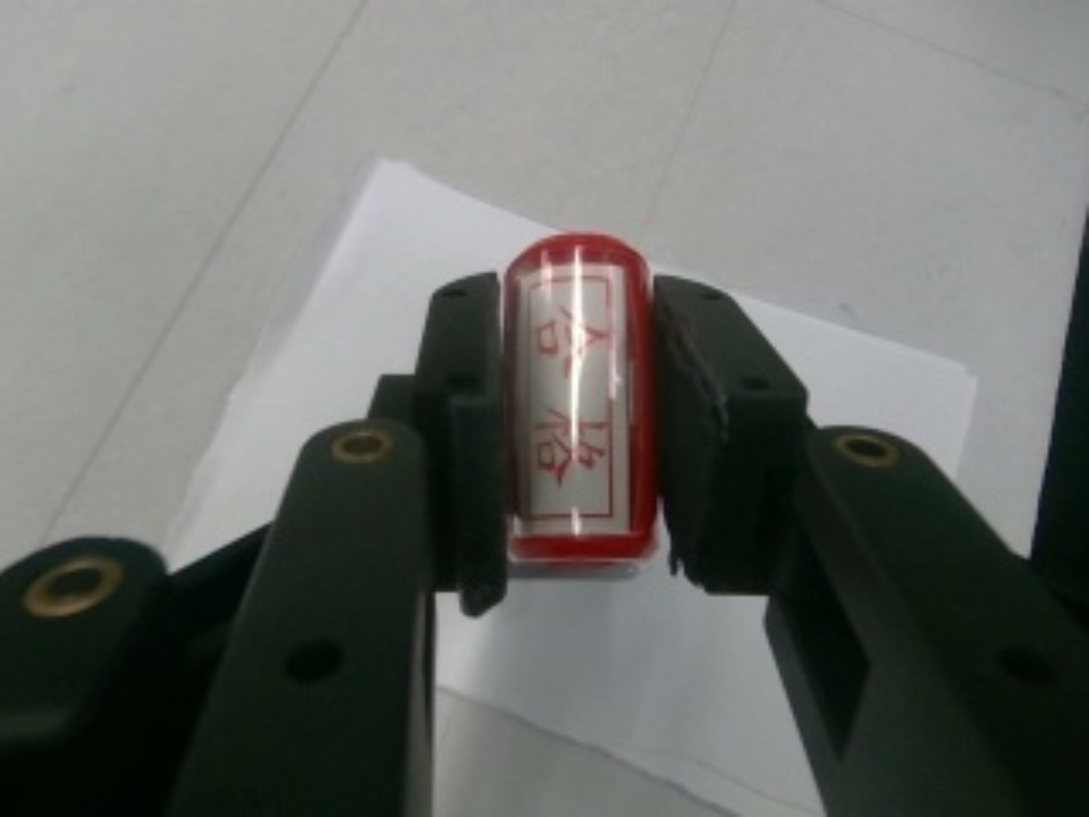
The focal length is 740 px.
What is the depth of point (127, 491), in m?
0.155
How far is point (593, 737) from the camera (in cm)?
14.8
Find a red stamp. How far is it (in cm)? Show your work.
Location: (580, 410)
Opposite edges: (575, 236), (582, 562)
Size in the image = √((582 - 575)² + (562 - 236)²) = 326 px
Real size ≈ 4.7 cm
Depth = focal length · real size / size in the image = 740 · 4.7 / 326 = 10.7 cm
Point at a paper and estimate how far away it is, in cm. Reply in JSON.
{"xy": [896, 403], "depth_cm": 17.3}
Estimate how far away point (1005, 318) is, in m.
0.184
